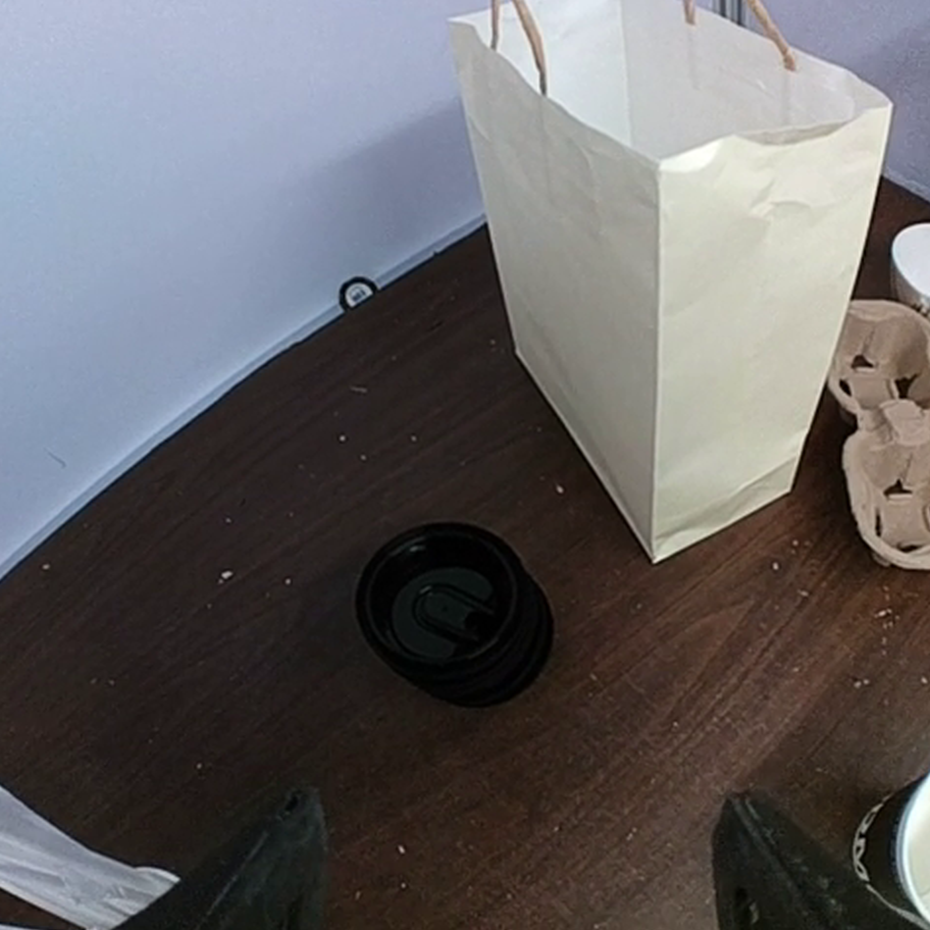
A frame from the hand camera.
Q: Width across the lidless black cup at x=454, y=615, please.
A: 108 mm
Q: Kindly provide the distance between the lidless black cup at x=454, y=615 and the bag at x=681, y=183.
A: 240 mm
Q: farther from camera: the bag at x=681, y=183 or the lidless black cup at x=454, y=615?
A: the lidless black cup
